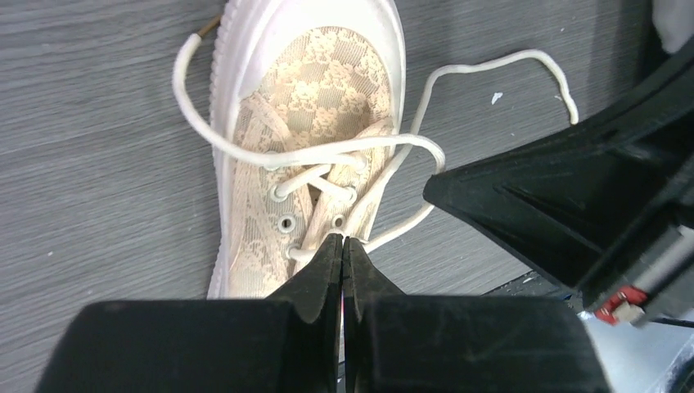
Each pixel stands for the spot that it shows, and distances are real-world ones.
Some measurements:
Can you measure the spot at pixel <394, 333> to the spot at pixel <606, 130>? About 5.5 inches.
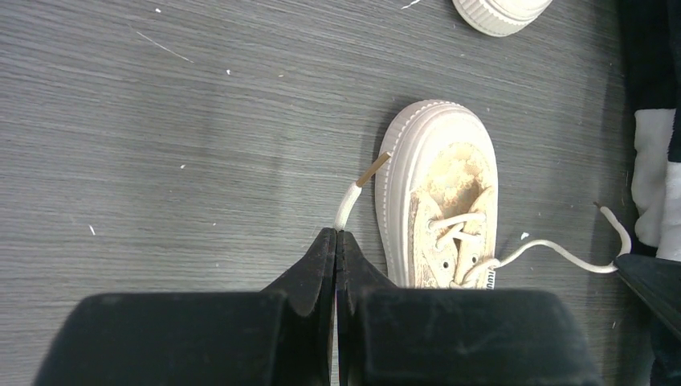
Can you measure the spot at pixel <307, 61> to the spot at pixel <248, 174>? About 3.7 inches.
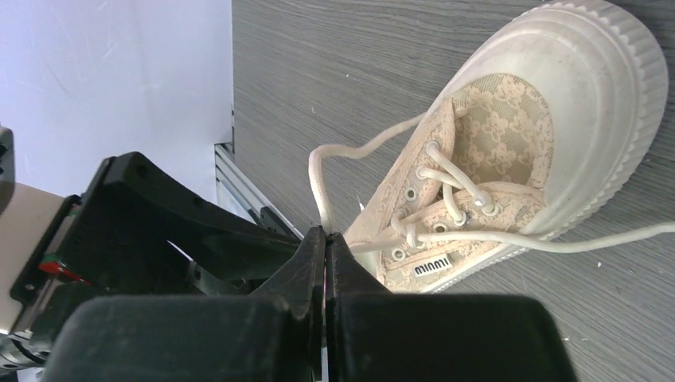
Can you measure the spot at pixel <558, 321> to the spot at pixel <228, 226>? About 8.1 inches.
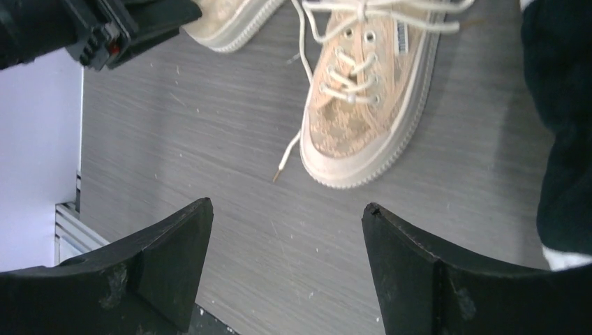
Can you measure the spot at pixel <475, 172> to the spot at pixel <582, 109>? About 4.5 inches.
